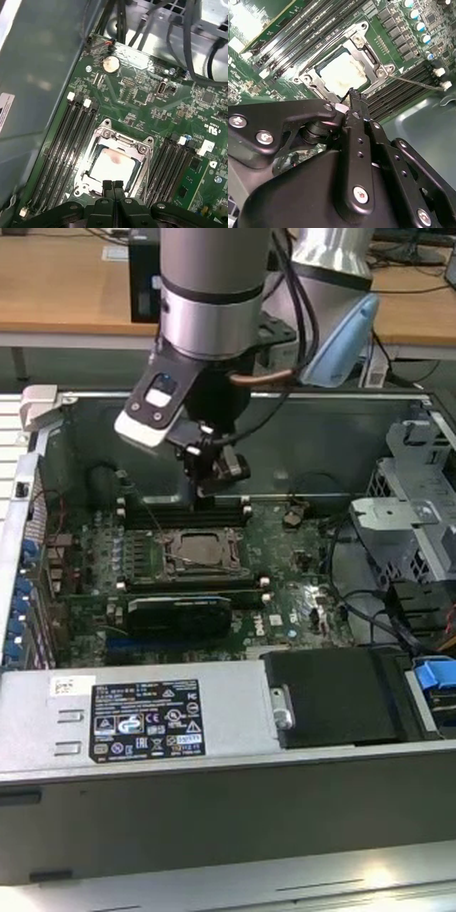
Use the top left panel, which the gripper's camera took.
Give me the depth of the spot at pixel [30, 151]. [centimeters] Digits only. 20.3
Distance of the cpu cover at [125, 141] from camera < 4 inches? No.
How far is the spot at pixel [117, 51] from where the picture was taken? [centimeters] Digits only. 23.1
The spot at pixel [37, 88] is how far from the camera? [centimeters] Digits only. 15.8
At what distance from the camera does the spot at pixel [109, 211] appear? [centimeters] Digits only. 10.0
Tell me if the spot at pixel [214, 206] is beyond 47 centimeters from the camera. No.
